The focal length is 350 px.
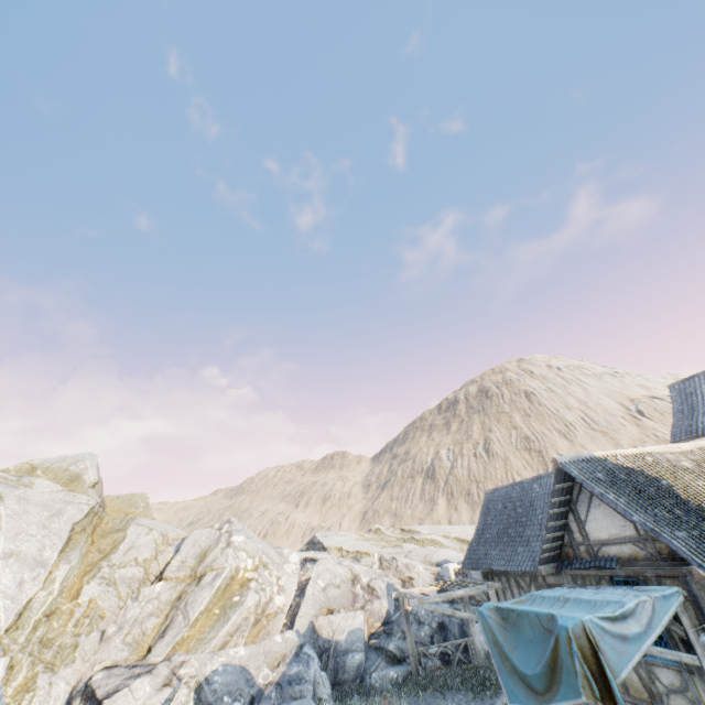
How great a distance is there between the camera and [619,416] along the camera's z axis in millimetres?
71500

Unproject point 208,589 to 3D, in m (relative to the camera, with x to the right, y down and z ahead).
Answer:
(-6.61, 10.91, 16.20)

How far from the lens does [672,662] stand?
8.36m

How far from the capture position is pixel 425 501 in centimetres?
7300

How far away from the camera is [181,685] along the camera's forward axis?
12664 millimetres

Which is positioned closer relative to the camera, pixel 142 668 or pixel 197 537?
pixel 142 668

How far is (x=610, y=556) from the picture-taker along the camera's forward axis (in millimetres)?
9984

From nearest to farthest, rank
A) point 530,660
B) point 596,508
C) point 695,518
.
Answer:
point 530,660
point 695,518
point 596,508

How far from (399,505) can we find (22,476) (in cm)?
6973

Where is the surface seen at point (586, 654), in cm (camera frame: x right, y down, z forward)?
(449, 579, 675)

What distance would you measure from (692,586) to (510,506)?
774 cm

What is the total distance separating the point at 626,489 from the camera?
9.77m

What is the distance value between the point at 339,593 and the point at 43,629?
12.9 m

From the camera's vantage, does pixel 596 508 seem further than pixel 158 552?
No

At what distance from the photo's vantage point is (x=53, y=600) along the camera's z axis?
14906 millimetres

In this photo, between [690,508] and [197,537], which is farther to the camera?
[197,537]

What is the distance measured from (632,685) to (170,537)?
22245 millimetres

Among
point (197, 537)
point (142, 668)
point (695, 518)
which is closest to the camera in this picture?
point (695, 518)

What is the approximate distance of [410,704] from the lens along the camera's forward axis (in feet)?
39.8

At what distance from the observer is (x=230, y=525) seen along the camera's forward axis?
2088 cm

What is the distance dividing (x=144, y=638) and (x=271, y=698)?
6551mm

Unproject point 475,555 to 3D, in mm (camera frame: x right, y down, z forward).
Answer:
(5404, 8941, 15508)

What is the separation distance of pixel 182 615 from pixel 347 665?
751 centimetres
